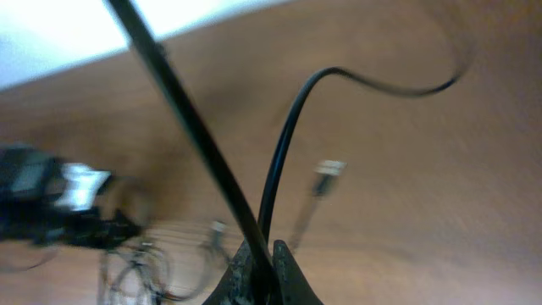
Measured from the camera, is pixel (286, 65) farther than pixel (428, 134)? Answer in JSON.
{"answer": true}
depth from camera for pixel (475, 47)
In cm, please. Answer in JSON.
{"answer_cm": 34.1}
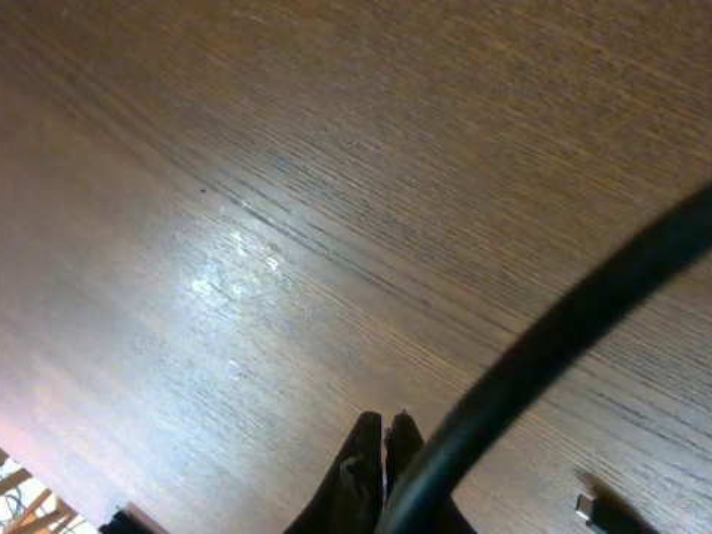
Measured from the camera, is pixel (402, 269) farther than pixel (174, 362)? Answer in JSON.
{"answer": false}
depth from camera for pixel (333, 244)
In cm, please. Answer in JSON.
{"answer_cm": 21.6}
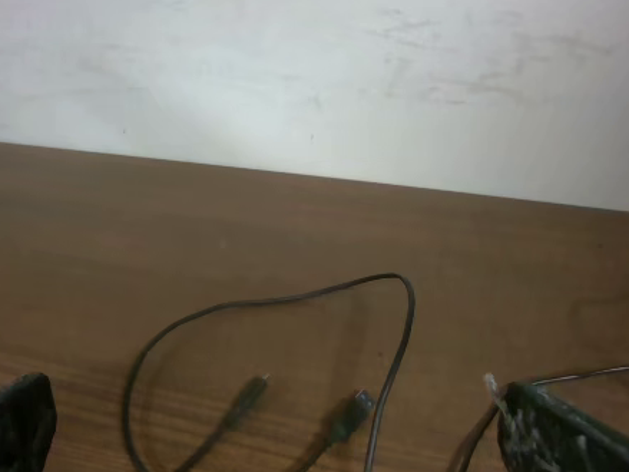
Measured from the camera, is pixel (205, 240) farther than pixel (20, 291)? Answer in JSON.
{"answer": true}
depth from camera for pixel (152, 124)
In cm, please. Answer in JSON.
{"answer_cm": 62.4}
